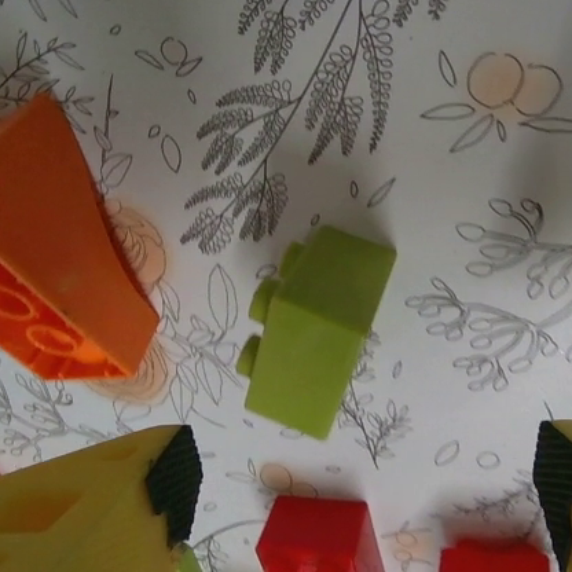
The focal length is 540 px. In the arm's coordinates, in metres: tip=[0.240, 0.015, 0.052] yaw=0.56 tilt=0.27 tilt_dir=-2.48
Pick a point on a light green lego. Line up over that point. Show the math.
Light green lego: at (316, 311)
Spot straight below the gripper: (412, 310)
Gap right in the picture ≈ -0.014 m
Gap up in the picture ≈ 0.018 m
Picture right, in the arm's axes = (cos(yaw), sin(yaw)) = (cos(0.56), sin(0.56)) = (0.847, 0.531)
Picture up, in the arm's axes = (-sin(yaw), cos(yaw)) = (-0.531, 0.847)
Move = gap right × picture right + gap up × picture up = -0.014 × (0.847, 0.531) + 0.018 × (-0.531, 0.847) = (-0.021, 0.008) m
New position = tip + move = (0.240, 0.015) + (-0.021, 0.008) = (0.219, 0.023) m
Distance to move = √((-0.021)² + 0.008²) = 0.022 m
Already lined up (within 0.02 m)? 0.022 ≥ 0.02, so no
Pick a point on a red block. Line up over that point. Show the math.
Red block: at (310, 534)
Spot straight below the gripper: (412, 310)
Gap right in the picture ≈ -0.027 m
Gap up in the picture ≈ -0.077 m
Picture right, in the arm's axes = (cos(yaw), sin(yaw)) = (cos(0.56), sin(0.56)) = (0.847, 0.531)
Picture up, in the arm's axes = (-sin(yaw), cos(yaw)) = (-0.531, 0.847)
Move = gap right × picture right + gap up × picture up = -0.027 × (0.847, 0.531) + (-0.077) × (-0.531, 0.847) = (0.018, -0.080) m
New position = tip + move = (0.240, 0.015) + (0.018, -0.080) = (0.258, -0.065) m
Distance to move = √(0.018² + (-0.080)²) = 0.082 m
Already lined up (within 0.02 m)? 0.082 ≥ 0.02, so no
